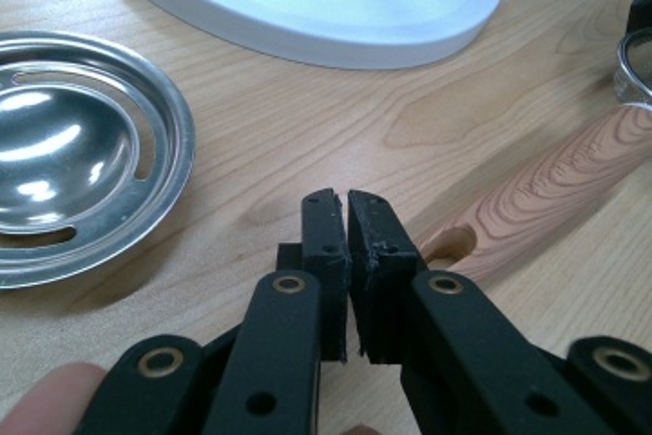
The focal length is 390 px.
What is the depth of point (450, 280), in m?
0.07
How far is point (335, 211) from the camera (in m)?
0.09
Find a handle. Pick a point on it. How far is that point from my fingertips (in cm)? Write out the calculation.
Where the fingertips would meet: pixel (337, 224), depth ≈ 11.2 cm
Handle: pixel (562, 182), depth ≈ 11.5 cm
Ahead = object depth - fingertip depth = 11.5 - 11.2 = 0.3 cm
Right of the fingertips ≈ 6.6 cm
Down from the fingertips ≈ -1.2 cm
Straight-line distance = √(ahead² + right² + down²) = √(0.3² + 6.6² + (-1.2)²) = 6.7 cm
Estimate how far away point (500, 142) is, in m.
0.15
